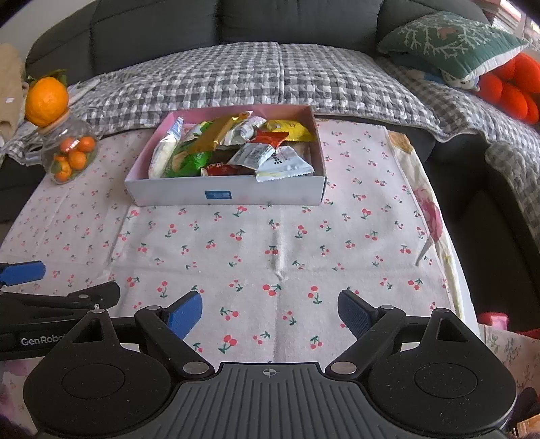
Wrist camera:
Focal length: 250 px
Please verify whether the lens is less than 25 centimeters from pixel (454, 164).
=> No
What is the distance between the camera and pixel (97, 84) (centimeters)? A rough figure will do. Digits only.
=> 63
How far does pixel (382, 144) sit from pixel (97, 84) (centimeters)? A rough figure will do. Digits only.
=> 94
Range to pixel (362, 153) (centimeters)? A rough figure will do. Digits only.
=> 37
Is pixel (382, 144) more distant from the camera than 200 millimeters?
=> Yes
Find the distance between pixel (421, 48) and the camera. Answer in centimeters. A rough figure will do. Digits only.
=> 46
